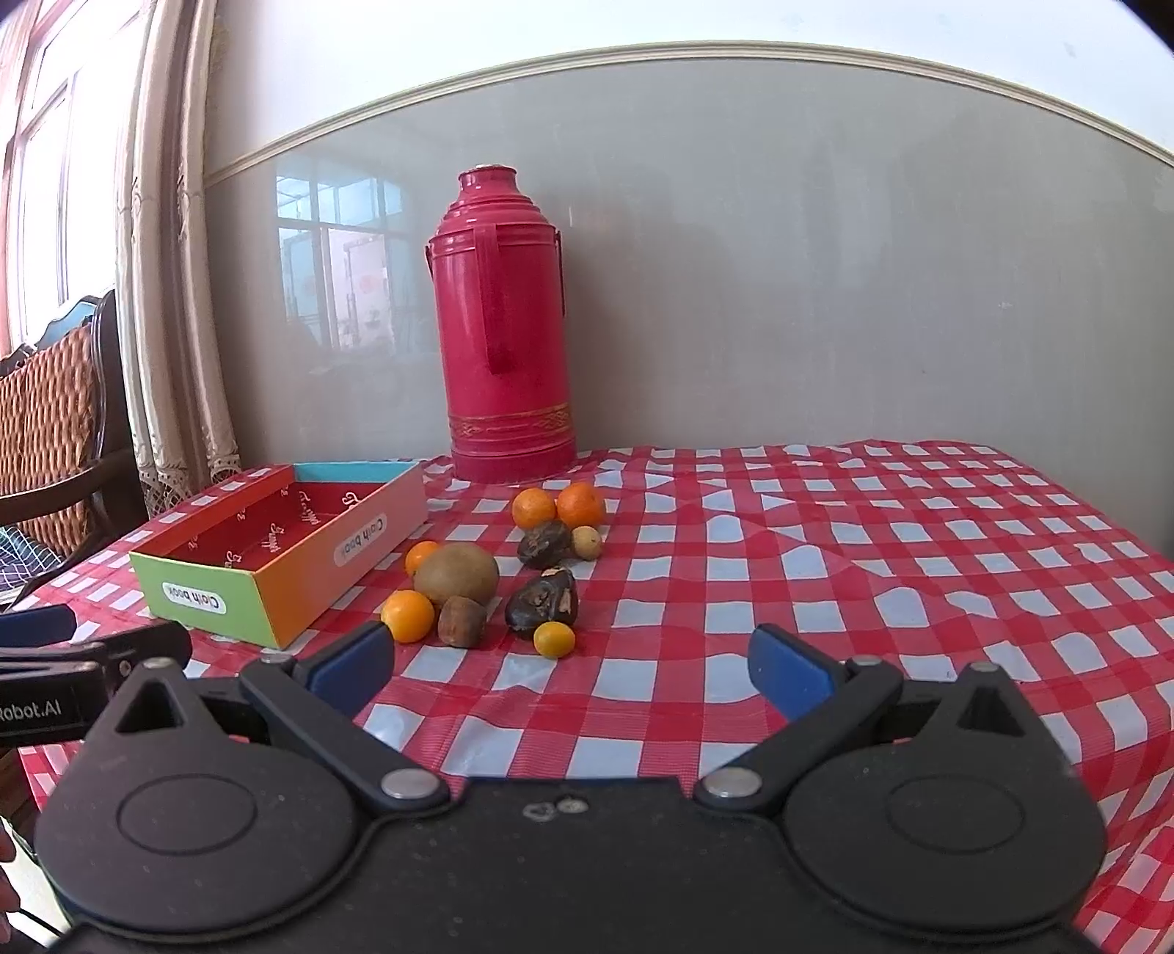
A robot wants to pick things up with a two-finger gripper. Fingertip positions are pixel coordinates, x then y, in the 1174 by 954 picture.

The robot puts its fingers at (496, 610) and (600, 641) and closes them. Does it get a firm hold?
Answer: Yes

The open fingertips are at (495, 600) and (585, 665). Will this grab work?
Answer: No

